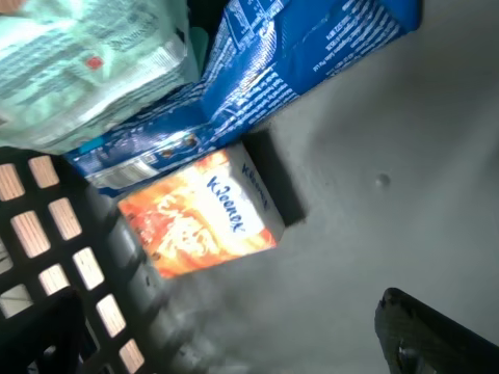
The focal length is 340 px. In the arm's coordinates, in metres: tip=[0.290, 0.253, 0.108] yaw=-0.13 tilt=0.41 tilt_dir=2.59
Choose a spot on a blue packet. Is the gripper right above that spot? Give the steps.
Blue packet: pixel (289, 42)
Where the gripper would land: (290, 206)
Offset right in the picture ≈ 0.001 m
Offset up in the picture ≈ 0.075 m
Picture right, in the arm's axes = (cos(yaw), sin(yaw)) = (cos(-0.13), sin(-0.13)) = (0.992, -0.130)
Picture up, in the arm's axes = (-sin(yaw), cos(yaw)) = (0.130, 0.992)
Move = offset right × picture right + offset up × picture up = 0.001 × (0.992, -0.130) + 0.075 × (0.130, 0.992) = (0.011, 0.074) m
Target = tip + move = (0.290, 0.253) + (0.011, 0.074) = (0.301, 0.327) m
Distance to move = √(0.011² + 0.074²) = 0.075 m
Lined up (within 0.02 m)? 0.075 ≥ 0.02, so no
